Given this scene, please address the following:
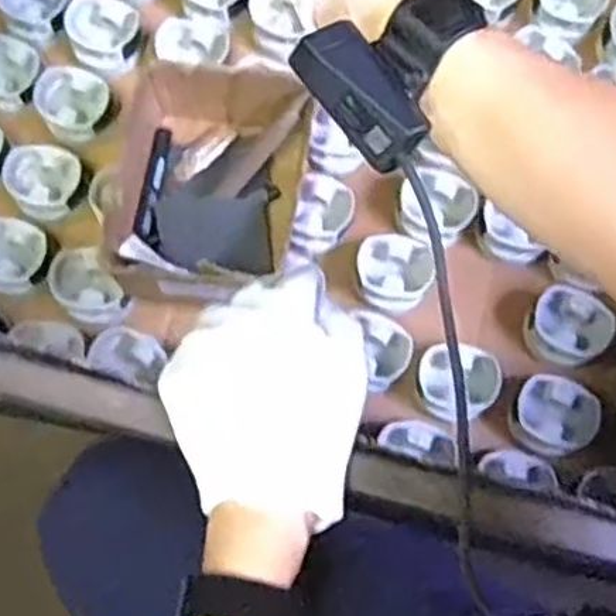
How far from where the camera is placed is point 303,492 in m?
0.416

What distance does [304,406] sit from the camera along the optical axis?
1.403 feet

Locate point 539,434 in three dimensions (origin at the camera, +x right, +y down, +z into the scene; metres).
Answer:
(0.217, 0.119, 0.819)

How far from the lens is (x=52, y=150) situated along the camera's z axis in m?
0.884

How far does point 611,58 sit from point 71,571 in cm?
73.5

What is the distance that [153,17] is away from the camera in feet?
3.130

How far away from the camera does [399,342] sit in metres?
0.835

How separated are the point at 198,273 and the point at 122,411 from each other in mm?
332

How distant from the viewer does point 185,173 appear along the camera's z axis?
33.55 inches

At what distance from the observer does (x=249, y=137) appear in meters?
0.859

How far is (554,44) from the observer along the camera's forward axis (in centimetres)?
92.0

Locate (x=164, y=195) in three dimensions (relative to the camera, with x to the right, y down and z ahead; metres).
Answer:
(-0.138, -0.108, 0.839)

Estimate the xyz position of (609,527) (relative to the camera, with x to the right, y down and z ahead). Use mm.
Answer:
(154, 112, 445)

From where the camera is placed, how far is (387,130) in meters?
0.404

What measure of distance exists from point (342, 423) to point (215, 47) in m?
0.603
